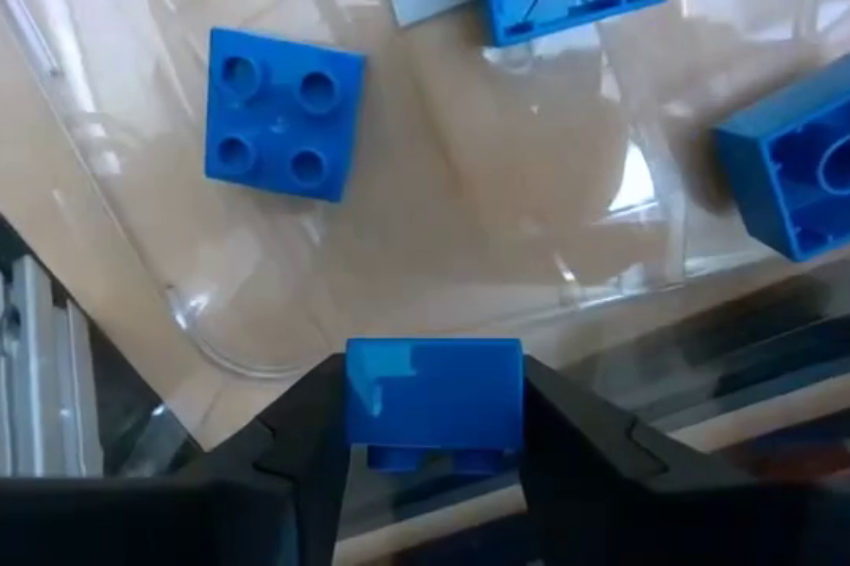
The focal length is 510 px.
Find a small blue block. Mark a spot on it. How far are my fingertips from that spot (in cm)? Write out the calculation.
Where the fingertips would meet: pixel (430, 371), depth ~ 10.9 cm
Small blue block: pixel (435, 399), depth ~ 9.0 cm
Ahead = object depth - fingertip depth = 9.0 - 10.9 = -1.9 cm
Right of the fingertips ~ -0.1 cm
Down from the fingertips ~ 0.2 cm
Distance = sqrt(ahead**2 + right**2 + down**2) = sqrt((-1.9)**2 + (-0.1)**2 + 0.2**2) = 1.9 cm
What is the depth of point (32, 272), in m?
0.151
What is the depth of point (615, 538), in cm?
6.3
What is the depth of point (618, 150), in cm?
13.0
